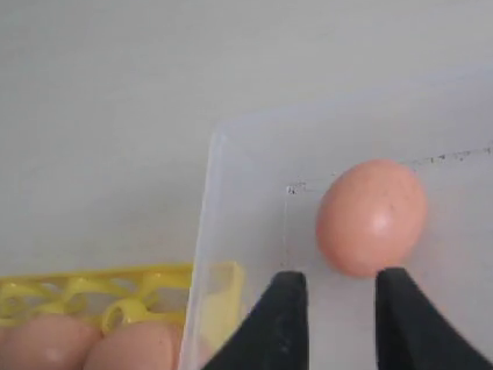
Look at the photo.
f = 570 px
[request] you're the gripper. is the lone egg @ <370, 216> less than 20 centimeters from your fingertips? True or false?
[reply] true
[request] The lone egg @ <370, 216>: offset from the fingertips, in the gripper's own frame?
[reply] right by 1.4 centimeters / down by 3.0 centimeters / forward by 10.4 centimeters
